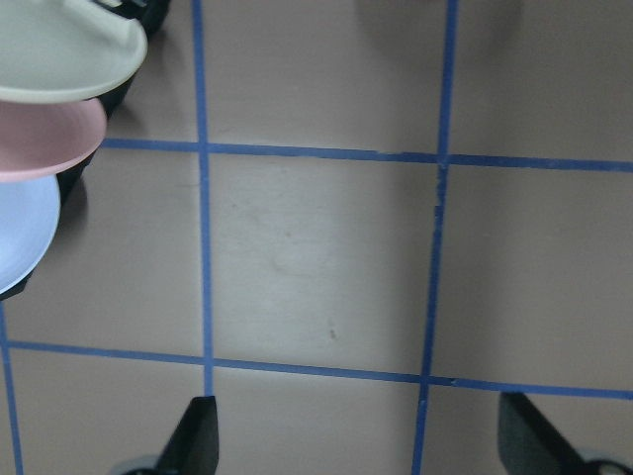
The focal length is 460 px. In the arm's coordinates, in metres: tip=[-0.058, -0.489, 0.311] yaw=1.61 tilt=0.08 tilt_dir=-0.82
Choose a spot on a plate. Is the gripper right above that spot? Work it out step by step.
Plate: pixel (69, 49)
Where the gripper would land: (352, 243)
Error right in the picture ≈ -0.238 m
Error up in the picture ≈ 0.181 m
Picture right, in the arm's axes = (cos(yaw), sin(yaw)) = (cos(1.61), sin(1.61)) = (-0.039, 0.999)
Picture up, in the arm's axes = (-sin(yaw), cos(yaw)) = (-0.999, -0.039)
Move = error right × picture right + error up × picture up = -0.238 × (-0.039, 0.999) + 0.181 × (-0.999, -0.039) = (-0.172, -0.245) m
Goal = tip + move = (-0.058, -0.489) + (-0.172, -0.245) = (-0.230, -0.734) m
Distance to move = √((-0.172)² + (-0.245)²) = 0.299 m
Lined up (within 0.02 m)? 0.299 ≥ 0.02, so no
